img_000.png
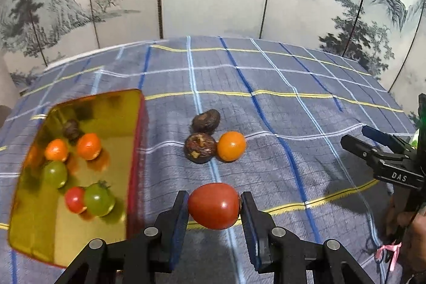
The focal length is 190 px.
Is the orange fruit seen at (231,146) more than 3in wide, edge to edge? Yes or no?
no
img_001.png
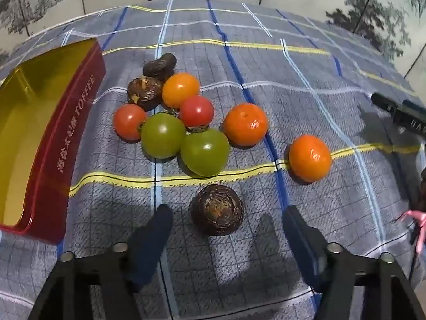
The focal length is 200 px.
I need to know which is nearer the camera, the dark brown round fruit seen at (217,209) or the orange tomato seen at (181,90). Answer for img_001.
The nearer one is the dark brown round fruit.
